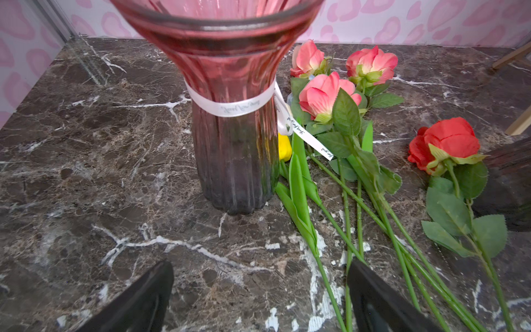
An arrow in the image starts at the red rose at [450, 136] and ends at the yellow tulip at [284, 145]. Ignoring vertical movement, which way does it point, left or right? left
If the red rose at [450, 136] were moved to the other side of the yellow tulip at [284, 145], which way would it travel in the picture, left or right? left
